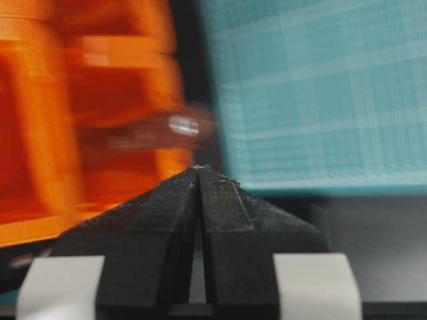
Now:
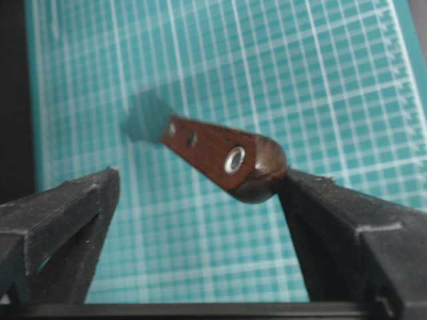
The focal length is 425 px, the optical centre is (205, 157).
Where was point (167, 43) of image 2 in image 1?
out of view
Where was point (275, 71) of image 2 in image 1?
out of view
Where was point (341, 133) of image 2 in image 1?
out of view
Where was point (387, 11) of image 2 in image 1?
out of view
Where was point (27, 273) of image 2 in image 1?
on the gripper
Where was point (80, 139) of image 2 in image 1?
out of view
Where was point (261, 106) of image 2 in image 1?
out of view
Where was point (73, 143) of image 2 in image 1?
out of view
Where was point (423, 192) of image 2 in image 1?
out of view
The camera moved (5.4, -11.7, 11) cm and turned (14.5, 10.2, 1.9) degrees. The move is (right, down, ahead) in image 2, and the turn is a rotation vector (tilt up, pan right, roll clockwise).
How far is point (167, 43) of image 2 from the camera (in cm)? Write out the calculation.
Same point in image 1: out of view, so can't triangulate
Depth by eye: about 33.3 cm
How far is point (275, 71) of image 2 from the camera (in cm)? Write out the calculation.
Same point in image 1: out of view, so can't triangulate
Depth by eye: about 29.7 cm
